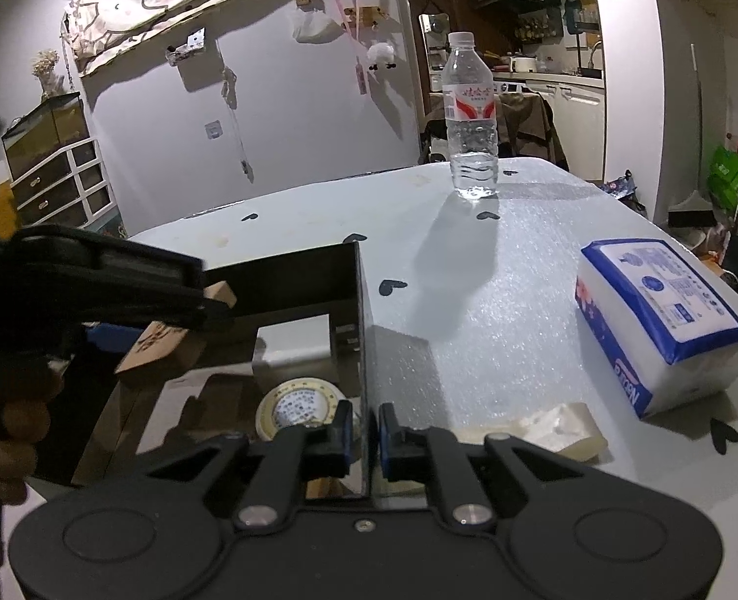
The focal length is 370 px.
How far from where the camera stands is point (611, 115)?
1.339 meters

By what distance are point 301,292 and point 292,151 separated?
101.5cm

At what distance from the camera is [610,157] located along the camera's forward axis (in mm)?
1458

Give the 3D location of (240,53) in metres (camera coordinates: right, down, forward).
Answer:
(-0.403, -0.790, 0.918)

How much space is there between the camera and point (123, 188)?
110.2 cm

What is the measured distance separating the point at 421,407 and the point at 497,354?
2.60 inches

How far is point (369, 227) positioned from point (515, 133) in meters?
0.890

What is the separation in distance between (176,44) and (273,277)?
116.0cm

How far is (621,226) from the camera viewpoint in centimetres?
35.2

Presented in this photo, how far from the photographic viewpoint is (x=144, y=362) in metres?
0.170

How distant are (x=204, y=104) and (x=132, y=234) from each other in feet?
1.876

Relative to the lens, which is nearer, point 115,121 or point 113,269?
point 113,269

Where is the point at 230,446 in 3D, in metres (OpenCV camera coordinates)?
(-0.031, 0.033, 0.074)

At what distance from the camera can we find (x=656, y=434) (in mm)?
150

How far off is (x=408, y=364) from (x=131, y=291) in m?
0.172

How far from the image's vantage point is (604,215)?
377 mm

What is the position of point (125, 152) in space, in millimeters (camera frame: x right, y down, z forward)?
(-877, -547, 1032)

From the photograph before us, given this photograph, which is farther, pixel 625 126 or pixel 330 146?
pixel 625 126

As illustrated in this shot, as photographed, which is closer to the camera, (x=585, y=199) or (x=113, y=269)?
(x=113, y=269)

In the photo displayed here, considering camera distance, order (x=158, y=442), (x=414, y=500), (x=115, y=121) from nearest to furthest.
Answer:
(x=414, y=500) → (x=158, y=442) → (x=115, y=121)

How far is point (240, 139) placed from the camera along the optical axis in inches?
42.74

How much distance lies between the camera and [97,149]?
987 mm

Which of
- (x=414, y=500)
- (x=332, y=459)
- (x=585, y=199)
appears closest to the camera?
(x=332, y=459)
